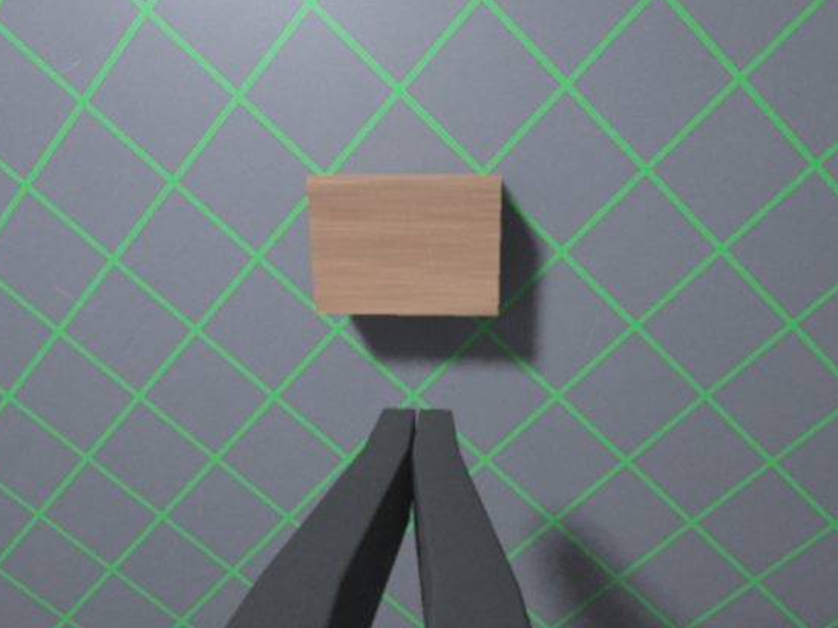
<question>Gripper needs to go left or right to reach the spot at pixel (x=630, y=516)?</question>
<answer>right</answer>
<question>For the block at (x=405, y=244), what's the left/right correction for the gripper, in millimeters? Roughly is fine.</question>
<answer>left: 8mm</answer>
<question>What lateral offset separates the spot at pixel (x=581, y=613) from the gripper's fingertips, in millimeters? Roughly is fine.</question>
<answer>right: 72mm</answer>
